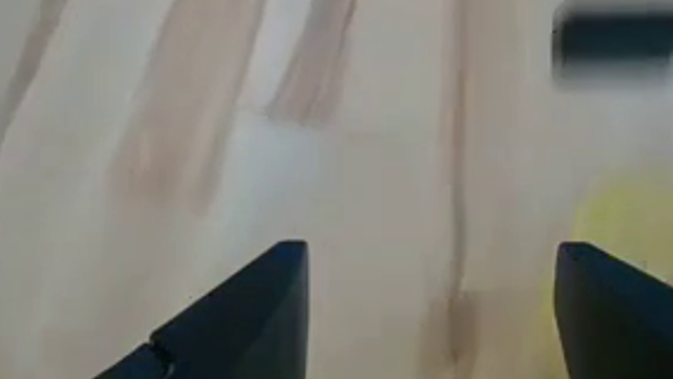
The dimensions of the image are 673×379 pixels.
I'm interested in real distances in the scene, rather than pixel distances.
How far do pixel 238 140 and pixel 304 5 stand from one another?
88 millimetres

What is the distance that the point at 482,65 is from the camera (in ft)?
1.23

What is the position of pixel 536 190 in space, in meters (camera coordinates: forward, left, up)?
(0.340, -0.089, 0.000)

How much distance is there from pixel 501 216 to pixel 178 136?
14.1 centimetres

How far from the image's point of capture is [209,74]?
1.139 ft

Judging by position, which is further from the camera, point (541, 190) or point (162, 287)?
point (541, 190)

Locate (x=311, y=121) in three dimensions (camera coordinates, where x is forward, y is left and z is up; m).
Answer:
(0.342, 0.011, 0.030)

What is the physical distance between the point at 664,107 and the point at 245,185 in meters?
0.21

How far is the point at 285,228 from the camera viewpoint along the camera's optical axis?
12.31 inches

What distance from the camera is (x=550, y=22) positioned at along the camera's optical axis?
39.7cm

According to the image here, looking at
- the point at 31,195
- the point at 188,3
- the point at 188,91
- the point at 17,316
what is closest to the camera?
the point at 17,316

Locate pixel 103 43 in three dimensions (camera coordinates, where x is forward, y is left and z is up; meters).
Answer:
(0.348, 0.104, 0.065)

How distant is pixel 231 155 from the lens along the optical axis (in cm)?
32.7

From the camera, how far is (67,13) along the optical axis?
354 mm

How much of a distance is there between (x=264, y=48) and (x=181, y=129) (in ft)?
0.19

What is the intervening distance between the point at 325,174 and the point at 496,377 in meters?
0.11

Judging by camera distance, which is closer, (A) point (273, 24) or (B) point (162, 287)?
(B) point (162, 287)

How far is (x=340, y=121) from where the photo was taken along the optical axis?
1.130 ft

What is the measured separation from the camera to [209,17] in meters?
0.36

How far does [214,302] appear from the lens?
0.08m

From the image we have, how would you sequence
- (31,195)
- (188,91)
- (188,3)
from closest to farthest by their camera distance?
(31,195) → (188,91) → (188,3)

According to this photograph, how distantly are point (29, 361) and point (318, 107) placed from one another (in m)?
0.15

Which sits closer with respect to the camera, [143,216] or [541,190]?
[143,216]
